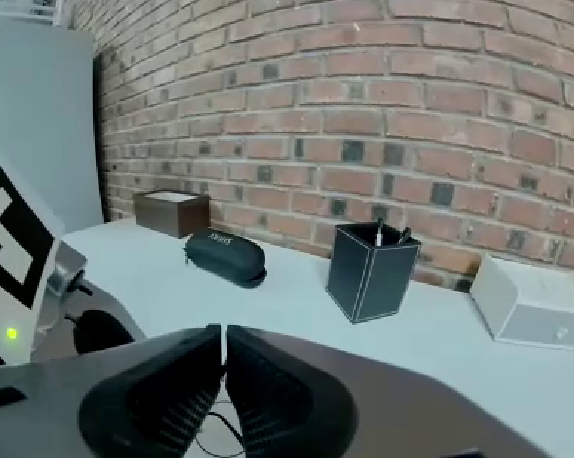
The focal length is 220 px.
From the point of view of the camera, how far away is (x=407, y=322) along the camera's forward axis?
32.3 cm

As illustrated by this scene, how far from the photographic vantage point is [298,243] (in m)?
0.542

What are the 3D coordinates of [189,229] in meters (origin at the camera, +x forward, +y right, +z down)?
(0.546, -0.254, 0.002)

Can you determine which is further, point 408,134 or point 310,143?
point 310,143

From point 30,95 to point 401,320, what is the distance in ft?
3.873

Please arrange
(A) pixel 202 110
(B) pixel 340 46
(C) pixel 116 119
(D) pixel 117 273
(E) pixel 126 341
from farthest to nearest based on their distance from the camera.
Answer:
(C) pixel 116 119 → (A) pixel 202 110 → (B) pixel 340 46 → (D) pixel 117 273 → (E) pixel 126 341

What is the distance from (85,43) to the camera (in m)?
0.477

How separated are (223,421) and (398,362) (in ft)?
0.686

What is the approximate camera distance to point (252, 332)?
0.102 metres

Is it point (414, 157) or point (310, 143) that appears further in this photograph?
point (310, 143)

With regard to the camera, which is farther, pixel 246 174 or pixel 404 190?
pixel 246 174

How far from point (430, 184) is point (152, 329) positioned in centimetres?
52.1

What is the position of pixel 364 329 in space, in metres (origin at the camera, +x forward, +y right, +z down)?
(0.305, 0.111, 0.138)

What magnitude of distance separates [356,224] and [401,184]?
0.501 feet

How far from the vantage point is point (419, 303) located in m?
0.373

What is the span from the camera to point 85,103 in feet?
1.859

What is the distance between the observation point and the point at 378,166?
1.424ft

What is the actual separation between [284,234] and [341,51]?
0.421 m

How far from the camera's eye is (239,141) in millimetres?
519

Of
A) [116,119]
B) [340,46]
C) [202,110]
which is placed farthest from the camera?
[116,119]

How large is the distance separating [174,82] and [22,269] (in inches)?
27.36

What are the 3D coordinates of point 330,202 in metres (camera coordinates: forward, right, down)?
(0.488, 0.093, -0.056)

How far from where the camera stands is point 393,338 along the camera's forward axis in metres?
0.291
